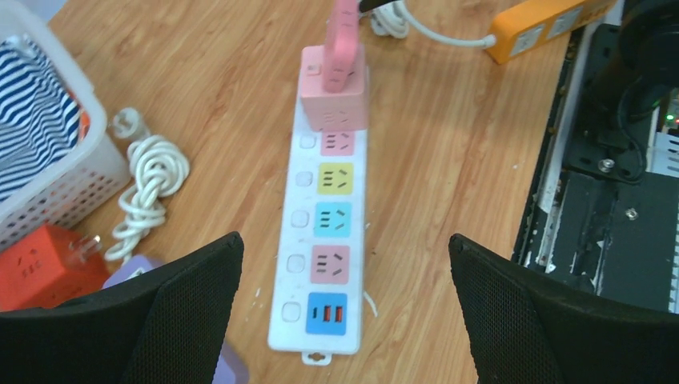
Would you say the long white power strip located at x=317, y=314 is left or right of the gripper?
left
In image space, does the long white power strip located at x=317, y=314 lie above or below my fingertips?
below
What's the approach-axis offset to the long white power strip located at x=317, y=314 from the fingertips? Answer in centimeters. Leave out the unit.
2.9
